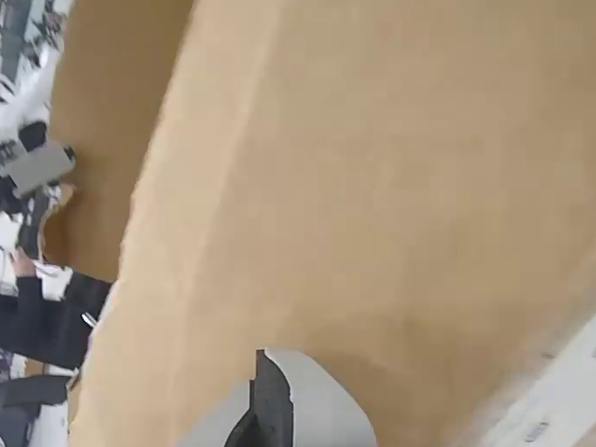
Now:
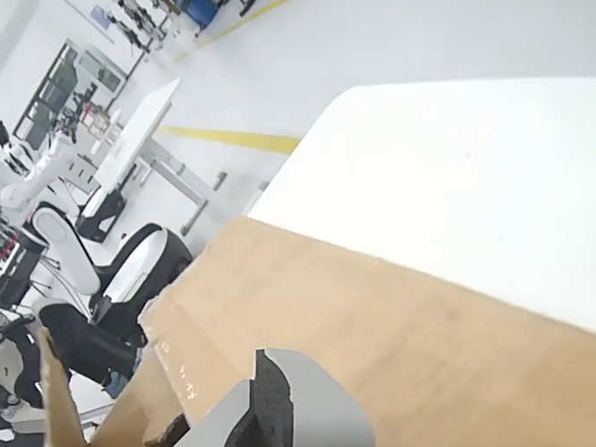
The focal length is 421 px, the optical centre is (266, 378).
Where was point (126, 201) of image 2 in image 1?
hidden
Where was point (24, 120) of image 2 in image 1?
out of view
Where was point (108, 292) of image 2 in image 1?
hidden
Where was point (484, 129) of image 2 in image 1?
out of view
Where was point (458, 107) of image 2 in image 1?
out of view
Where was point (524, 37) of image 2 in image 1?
out of view
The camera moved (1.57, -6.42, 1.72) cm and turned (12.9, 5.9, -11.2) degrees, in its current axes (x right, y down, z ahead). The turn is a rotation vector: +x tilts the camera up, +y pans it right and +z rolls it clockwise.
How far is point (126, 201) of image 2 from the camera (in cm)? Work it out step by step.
Match in image 1: hidden, so can't triangulate
Depth by eye ≈ 421.0 cm
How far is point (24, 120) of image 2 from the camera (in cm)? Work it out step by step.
Match in image 1: out of view, so can't triangulate
Depth by eye ≈ 605.3 cm
